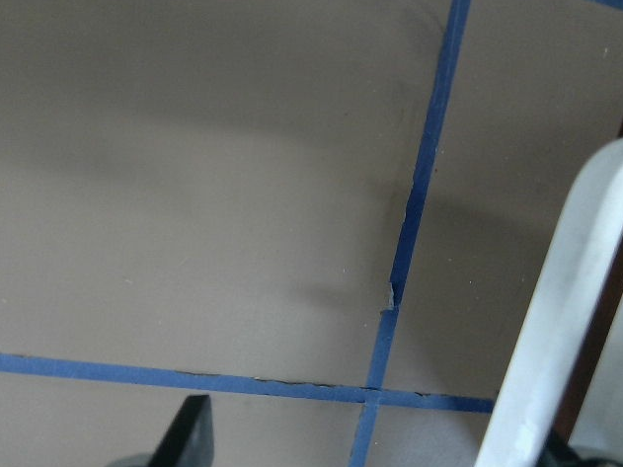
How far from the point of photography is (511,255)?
0.265 m

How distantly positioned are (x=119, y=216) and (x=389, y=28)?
16.4cm

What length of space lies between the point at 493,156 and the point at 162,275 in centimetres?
18.9

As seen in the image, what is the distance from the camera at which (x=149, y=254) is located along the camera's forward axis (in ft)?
0.769

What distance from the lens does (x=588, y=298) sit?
13.6 centimetres

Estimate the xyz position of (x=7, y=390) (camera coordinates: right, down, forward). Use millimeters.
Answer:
(-159, 82, 239)

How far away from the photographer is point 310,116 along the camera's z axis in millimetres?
231

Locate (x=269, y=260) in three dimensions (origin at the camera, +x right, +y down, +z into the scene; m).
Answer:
(-0.023, 0.014, 0.244)

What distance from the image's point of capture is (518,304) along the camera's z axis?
0.273 m

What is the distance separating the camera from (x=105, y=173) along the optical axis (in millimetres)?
223

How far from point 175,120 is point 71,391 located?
0.153 metres

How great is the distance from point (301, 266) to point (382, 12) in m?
0.136

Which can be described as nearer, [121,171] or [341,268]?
[121,171]

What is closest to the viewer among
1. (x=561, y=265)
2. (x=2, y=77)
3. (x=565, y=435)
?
(x=561, y=265)

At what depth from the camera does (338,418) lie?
0.891 feet

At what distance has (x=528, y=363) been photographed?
5.51 inches

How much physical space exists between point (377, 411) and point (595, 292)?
170 millimetres

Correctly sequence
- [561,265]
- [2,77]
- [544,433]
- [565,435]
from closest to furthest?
1. [544,433]
2. [561,265]
3. [2,77]
4. [565,435]

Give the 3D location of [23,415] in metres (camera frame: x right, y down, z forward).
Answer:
(-0.153, 0.096, 0.243)

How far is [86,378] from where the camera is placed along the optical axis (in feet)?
0.799

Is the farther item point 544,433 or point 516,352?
point 516,352

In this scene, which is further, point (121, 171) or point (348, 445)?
point (348, 445)

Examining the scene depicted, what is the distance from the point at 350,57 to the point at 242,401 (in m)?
0.195
